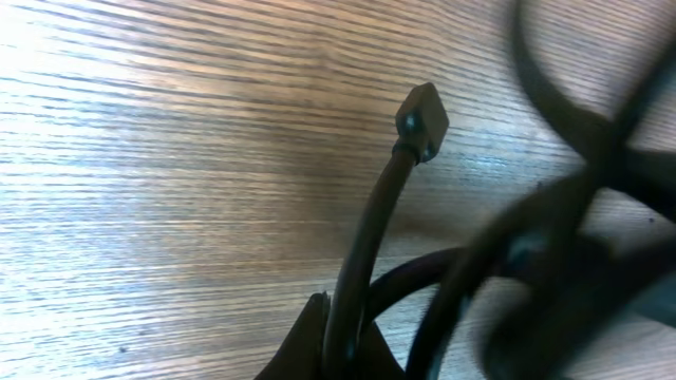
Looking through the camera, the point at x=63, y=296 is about 4in away.
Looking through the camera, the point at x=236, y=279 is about 5in away.
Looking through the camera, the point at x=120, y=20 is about 4in away.
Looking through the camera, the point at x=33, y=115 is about 4in away.
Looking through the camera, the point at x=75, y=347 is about 4in away.
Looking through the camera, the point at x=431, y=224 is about 6in away.
